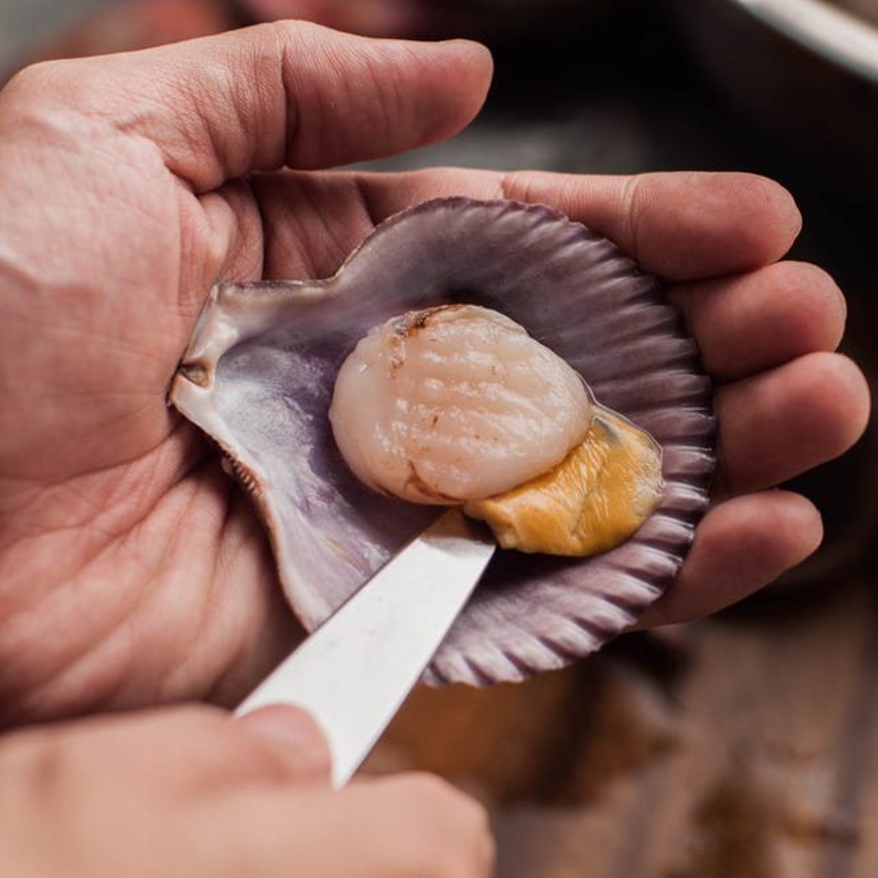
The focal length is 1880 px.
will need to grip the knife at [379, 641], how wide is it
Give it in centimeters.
About 1.6 cm.
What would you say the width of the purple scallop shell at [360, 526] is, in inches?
About 3.6 in, judging by the image.
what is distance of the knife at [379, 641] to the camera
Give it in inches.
Estimated at 11.2 in.
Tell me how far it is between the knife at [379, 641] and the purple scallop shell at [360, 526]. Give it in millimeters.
I'd say 39 mm.
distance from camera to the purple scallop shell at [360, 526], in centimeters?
It's roughly 31.9 cm from the lens.
